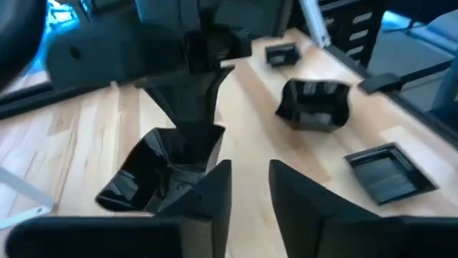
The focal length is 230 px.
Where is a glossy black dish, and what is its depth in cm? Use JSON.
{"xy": [313, 108], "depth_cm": 33.9}
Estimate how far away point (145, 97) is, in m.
0.444
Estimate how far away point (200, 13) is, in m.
0.157
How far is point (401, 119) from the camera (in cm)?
30.0
